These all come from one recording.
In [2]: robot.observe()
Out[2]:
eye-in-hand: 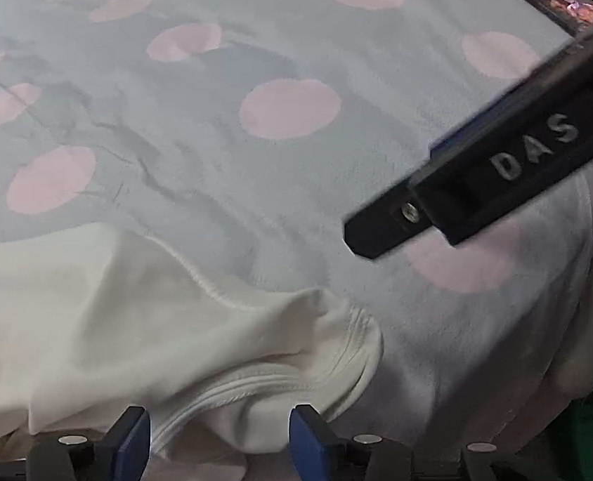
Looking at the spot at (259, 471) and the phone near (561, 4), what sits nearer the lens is the spot at (259, 471).
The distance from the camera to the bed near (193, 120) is 36 centimeters.
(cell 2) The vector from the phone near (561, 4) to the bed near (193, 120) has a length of 35 centimeters.
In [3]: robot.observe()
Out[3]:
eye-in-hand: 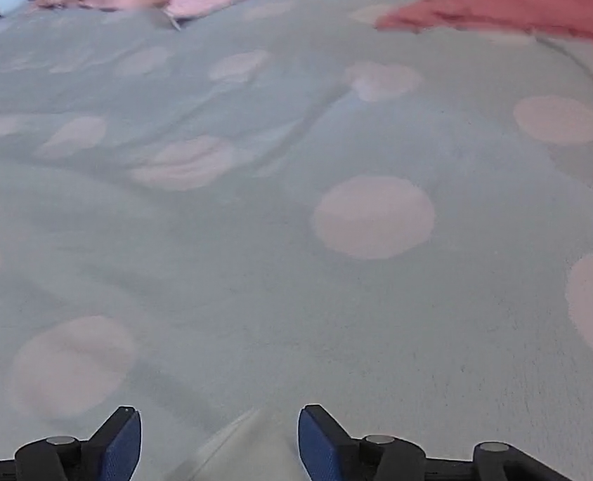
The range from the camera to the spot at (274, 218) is 30 centimeters.
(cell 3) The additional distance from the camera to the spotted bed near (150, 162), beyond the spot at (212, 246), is 8 centimeters.
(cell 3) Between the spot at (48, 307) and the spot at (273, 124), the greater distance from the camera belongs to the spot at (273, 124).
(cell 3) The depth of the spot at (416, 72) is 42 centimeters.
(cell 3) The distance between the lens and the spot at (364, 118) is 38 centimeters.
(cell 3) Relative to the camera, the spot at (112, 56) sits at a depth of 60 centimeters.
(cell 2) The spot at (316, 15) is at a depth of 43 centimeters.
